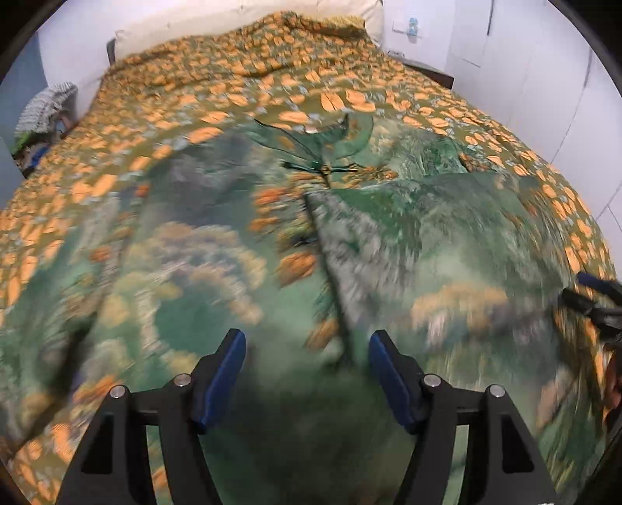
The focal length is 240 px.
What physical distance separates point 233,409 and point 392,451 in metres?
0.097

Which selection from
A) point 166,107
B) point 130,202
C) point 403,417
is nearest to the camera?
point 403,417

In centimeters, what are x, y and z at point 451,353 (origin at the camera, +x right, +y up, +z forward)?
(9.5, -5.7, 12.8)

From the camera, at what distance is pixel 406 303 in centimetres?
14.3

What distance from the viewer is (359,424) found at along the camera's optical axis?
113 mm

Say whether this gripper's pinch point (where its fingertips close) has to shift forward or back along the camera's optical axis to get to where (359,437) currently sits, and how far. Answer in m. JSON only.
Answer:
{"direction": "back", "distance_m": 0.022}

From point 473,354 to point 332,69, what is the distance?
0.823 metres

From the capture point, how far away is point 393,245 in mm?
160

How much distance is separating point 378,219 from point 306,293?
0.246ft

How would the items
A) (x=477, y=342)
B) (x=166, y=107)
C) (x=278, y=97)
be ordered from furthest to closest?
(x=166, y=107) > (x=278, y=97) > (x=477, y=342)

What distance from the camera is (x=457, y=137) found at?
332 millimetres

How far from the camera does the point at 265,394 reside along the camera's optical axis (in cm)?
12.3

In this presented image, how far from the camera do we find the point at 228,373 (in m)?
0.087

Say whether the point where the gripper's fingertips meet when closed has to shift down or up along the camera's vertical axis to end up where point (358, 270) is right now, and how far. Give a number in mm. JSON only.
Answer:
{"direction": "up", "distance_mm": 33}

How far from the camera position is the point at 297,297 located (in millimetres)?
158

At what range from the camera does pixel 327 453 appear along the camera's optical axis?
0.343ft

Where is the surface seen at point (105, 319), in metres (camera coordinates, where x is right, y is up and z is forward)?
(-0.158, -0.041, 0.133)

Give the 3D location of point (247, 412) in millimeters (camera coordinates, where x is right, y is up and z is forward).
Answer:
(-35, -84, 116)

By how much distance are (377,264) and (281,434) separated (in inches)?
4.85

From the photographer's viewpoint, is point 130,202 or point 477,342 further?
point 130,202

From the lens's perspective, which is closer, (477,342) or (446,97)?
(477,342)

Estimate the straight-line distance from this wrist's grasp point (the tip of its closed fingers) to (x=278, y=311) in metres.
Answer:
0.028

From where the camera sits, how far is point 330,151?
0.247m

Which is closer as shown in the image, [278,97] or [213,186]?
[213,186]

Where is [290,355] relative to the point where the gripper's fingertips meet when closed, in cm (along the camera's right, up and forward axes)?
(-1.0, -1.8, 0.5)

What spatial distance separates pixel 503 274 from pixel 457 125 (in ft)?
1.327

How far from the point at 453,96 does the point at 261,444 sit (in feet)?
3.054
